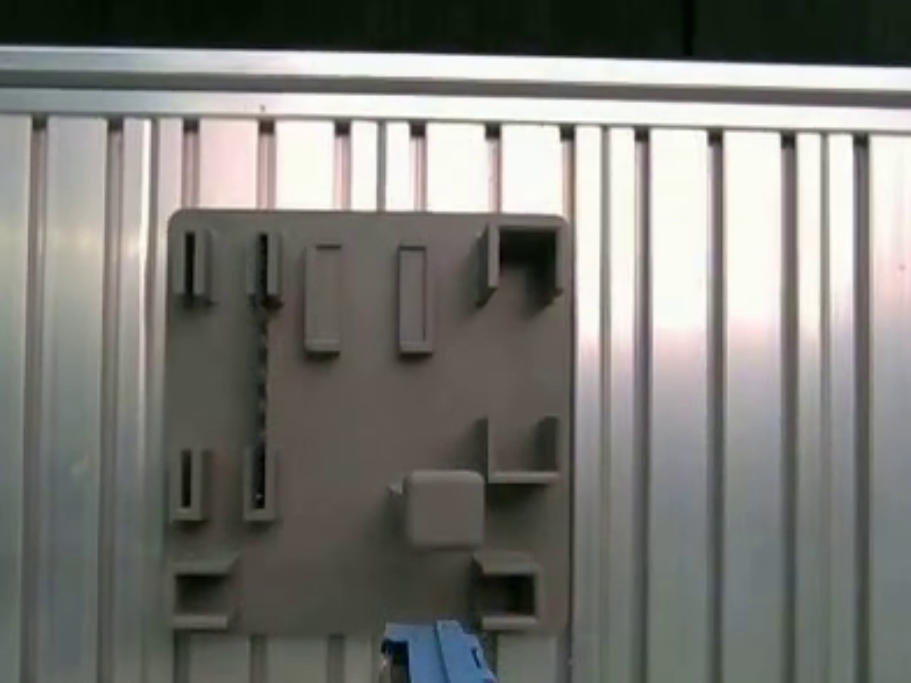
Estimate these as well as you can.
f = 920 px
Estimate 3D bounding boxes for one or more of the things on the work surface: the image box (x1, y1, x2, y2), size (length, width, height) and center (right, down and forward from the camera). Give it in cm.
1. gray plastic fixture board: [167, 211, 574, 637]; [21.0, 20.2, 14.4]; [-3.6, 3.2, 40.3] cm

